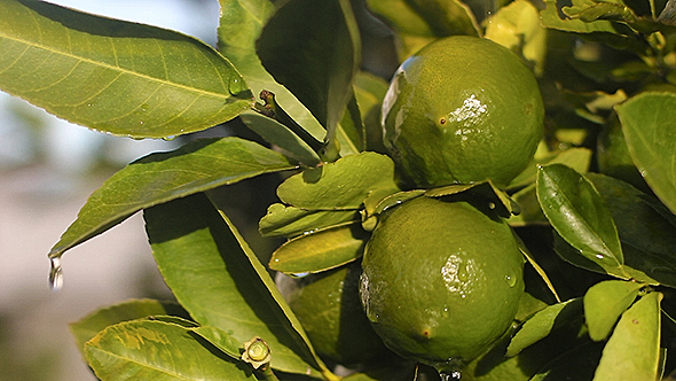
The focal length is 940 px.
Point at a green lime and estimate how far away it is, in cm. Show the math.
Position in the image: (440, 281)
Opposite edges: (431, 364), (449, 203)
Apparent span = √((449 - 431)² + (364 - 203)²) = 162 px
True span ≈ 5.3 cm
Distance from the camera = focal length × true span / apparent span = 940 × 5.3 / 162 = 30.8 cm
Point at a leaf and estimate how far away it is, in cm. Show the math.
Position in the image: (169, 181)
Opposite edges: (49, 253), (281, 154)
Apparent span = √((281 - 49)² + (253 - 154)²) = 252 px
True span ≈ 8.7 cm
Distance from the camera = focal length × true span / apparent span = 940 × 8.7 / 252 = 32.5 cm
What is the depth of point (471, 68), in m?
0.323
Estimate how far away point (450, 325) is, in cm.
30.3
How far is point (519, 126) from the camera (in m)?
0.324
